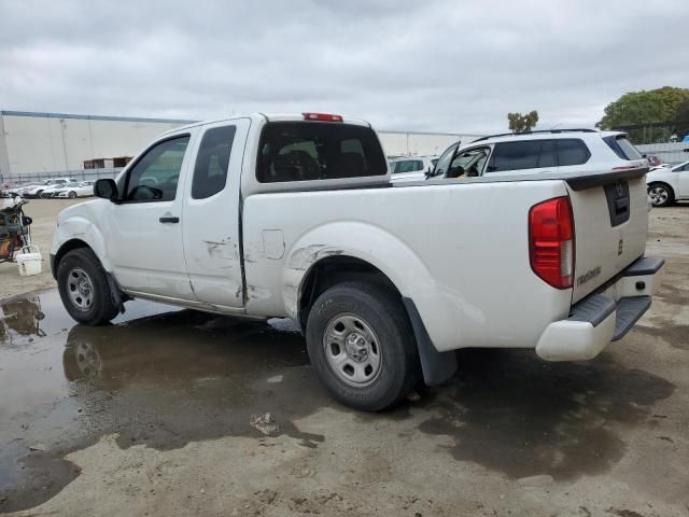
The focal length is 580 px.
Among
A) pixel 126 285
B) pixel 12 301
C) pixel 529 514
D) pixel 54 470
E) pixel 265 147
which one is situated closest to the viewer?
pixel 529 514

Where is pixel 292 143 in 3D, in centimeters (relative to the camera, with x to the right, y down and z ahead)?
(-42, -91, 463)

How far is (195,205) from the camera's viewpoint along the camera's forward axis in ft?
15.1

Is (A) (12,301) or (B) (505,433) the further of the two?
(A) (12,301)

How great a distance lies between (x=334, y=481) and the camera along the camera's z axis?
295cm

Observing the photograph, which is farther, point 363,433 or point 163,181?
point 163,181

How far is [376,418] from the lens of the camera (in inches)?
143

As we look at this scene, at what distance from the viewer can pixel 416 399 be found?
390 centimetres

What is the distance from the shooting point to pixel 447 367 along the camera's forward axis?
344 cm

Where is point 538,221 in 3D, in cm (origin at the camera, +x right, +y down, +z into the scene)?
(95, -18, 285)

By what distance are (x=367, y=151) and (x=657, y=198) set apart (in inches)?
552

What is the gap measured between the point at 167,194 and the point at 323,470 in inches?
114

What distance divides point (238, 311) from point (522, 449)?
236 cm

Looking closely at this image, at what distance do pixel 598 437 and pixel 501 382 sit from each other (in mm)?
936

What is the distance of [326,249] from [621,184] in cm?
188

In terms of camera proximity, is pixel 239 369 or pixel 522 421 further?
pixel 239 369

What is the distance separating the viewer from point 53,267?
627 centimetres

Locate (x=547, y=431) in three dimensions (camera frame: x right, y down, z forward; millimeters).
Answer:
(1172, 998, 3363)

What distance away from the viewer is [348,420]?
3643 millimetres

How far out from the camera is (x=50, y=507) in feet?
9.29

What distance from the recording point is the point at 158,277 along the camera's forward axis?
16.8 ft

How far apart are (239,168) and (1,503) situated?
254cm

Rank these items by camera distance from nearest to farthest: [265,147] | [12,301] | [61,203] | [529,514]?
[529,514] < [265,147] < [12,301] < [61,203]
